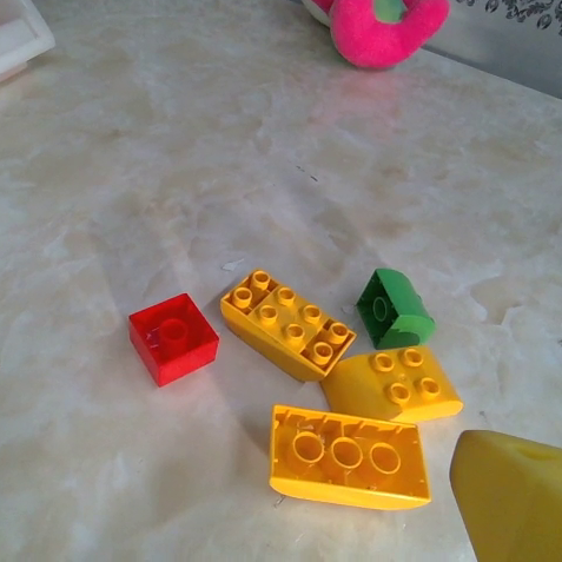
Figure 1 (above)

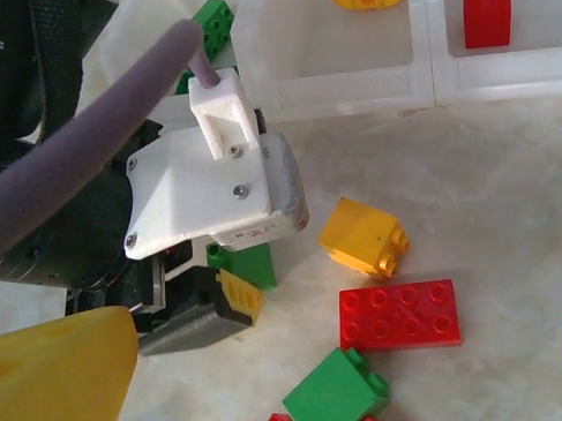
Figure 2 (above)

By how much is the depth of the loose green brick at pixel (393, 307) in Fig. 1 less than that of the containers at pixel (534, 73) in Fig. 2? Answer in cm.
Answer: 4.1 centimetres
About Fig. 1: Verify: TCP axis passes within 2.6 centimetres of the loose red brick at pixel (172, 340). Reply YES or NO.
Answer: NO
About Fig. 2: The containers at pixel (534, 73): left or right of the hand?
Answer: right
